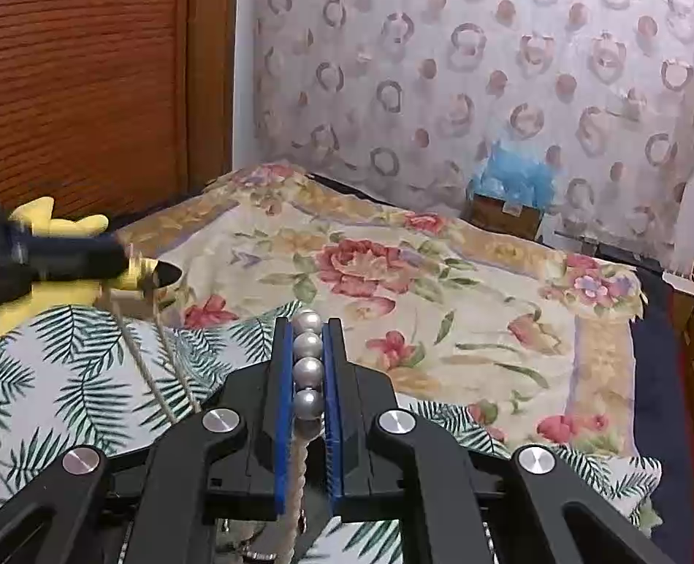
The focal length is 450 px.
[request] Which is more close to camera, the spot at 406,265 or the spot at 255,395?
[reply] the spot at 255,395
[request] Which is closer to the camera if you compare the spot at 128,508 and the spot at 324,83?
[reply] the spot at 128,508
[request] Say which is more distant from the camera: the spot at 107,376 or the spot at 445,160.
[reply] the spot at 445,160
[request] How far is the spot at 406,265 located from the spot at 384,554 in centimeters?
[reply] 94.7 centimeters
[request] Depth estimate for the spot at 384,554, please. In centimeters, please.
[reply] 29.9 centimeters
